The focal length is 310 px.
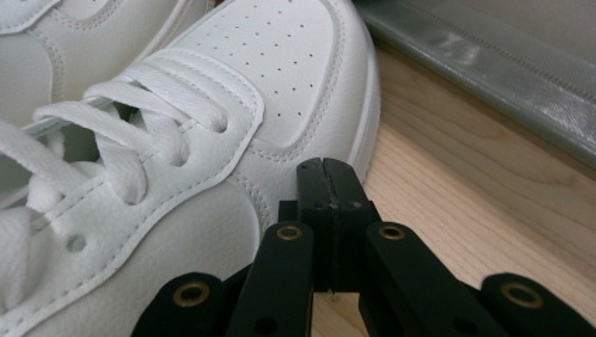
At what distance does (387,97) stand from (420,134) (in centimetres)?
2.7

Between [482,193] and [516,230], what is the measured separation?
0.020 m

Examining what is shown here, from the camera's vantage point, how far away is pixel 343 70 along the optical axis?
12.7 centimetres

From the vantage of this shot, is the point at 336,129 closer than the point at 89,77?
Yes

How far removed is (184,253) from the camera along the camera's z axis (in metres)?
0.084

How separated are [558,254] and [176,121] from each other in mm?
156

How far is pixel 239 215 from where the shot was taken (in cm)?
9.3

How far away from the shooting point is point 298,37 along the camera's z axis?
0.439 feet

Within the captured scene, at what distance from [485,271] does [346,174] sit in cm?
8.2

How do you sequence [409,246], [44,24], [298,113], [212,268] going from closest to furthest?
[409,246], [212,268], [298,113], [44,24]

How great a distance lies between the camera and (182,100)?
0.312 feet

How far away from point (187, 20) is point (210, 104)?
11.4 centimetres

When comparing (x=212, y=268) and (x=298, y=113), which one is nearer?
(x=212, y=268)

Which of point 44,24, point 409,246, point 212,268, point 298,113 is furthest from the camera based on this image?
point 44,24

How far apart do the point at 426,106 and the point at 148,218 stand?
0.140 m

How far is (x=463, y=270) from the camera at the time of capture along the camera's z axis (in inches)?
5.06

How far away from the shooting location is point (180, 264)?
0.271 ft

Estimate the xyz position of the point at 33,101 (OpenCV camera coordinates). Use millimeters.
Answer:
(-131, -33, 151)

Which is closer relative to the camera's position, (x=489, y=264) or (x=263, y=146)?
(x=263, y=146)

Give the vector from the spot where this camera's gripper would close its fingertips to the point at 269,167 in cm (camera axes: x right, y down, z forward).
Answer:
(-1.8, -0.7, -1.4)

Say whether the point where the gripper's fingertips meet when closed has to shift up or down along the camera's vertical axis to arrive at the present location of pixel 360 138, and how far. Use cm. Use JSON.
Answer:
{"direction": "up", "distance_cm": 1.9}

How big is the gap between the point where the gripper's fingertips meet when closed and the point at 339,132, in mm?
23

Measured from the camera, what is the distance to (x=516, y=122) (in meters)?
0.147

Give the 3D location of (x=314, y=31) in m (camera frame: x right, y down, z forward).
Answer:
(0.007, -0.061, 0.136)

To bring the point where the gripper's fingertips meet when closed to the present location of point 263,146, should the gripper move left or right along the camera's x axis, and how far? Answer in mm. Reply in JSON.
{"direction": "left", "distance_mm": 20}

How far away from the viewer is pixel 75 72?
6.08 inches

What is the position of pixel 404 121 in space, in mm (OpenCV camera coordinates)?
(55, -24, 157)
